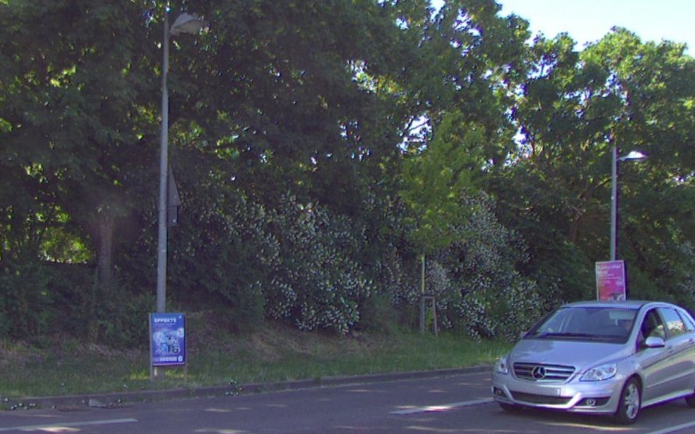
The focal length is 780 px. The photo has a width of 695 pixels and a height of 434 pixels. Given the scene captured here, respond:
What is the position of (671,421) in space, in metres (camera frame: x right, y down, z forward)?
(4.06, 2.56, 10.94)

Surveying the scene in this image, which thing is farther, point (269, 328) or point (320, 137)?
point (269, 328)

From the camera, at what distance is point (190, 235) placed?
62.9 ft

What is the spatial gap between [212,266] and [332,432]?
10672mm

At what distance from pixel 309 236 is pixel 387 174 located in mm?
8821

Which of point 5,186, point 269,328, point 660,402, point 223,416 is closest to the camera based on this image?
point 223,416

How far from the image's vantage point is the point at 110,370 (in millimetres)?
13610

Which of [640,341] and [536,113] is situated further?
[536,113]

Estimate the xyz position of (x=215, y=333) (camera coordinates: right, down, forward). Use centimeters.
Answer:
(-303, 257, 1770)

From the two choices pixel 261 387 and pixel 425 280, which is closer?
pixel 261 387

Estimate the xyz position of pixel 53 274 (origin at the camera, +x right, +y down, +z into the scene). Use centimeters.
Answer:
(-612, 111, 1553)

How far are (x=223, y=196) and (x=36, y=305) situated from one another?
29.5 ft

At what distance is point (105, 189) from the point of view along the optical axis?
1482 centimetres

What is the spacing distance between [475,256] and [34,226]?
15312mm

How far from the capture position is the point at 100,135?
534 inches

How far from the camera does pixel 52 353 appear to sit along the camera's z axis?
1377cm

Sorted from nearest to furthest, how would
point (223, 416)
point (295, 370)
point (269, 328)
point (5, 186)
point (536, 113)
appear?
point (223, 416)
point (5, 186)
point (295, 370)
point (269, 328)
point (536, 113)

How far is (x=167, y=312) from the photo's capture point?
1587 cm

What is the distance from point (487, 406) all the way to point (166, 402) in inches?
185

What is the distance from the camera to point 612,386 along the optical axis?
35.2 feet

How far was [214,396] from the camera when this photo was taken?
12.2 meters

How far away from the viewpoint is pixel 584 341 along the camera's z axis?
11.3 m

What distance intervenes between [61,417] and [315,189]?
17.5m
